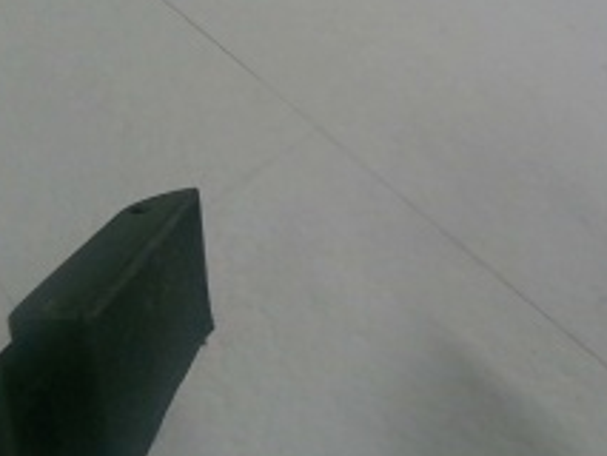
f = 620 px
Looking at this photo, what's the depth of pixel (x=522, y=64)? Reply in plain English.
The camera is 7.8in from pixel (x=522, y=64).

In three-dimensional space, how far apart are pixel (x=180, y=72) and pixel (x=491, y=212)? Reply in plain English.
~4.2in

Is pixel (x=491, y=212) at a shallower depth than pixel (x=548, y=434)?
No.

Depth estimate for pixel (x=180, y=72), please. Reply in plain English.
It's 8.0in away.

Depth estimate for pixel (x=349, y=411), please. Reply in plain English.
5.6in or so.

Distance, pixel (x=522, y=64) to pixel (x=557, y=263)? Reply in plain English.
Just about 3.0in.

